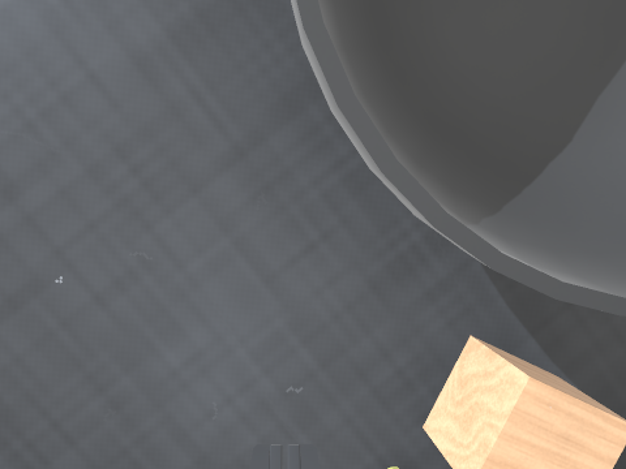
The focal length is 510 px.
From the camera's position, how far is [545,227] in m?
0.112

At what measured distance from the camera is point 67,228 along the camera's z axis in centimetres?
12.1

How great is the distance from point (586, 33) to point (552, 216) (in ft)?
0.164

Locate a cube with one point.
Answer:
(521, 417)

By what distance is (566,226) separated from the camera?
114 millimetres

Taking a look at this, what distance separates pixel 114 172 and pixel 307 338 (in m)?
0.064

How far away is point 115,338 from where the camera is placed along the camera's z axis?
0.126 meters

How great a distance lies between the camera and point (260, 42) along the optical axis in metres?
0.123

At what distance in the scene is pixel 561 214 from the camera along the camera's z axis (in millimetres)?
117

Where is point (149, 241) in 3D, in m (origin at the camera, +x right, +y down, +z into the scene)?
(-0.040, 0.002, 0.125)

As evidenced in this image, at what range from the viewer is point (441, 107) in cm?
12.6

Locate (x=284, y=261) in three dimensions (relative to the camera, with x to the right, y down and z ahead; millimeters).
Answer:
(-7, 7, 130)

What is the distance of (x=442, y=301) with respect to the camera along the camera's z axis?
0.138m

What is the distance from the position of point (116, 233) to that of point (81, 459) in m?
0.059

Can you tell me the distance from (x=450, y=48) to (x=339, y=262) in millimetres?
59
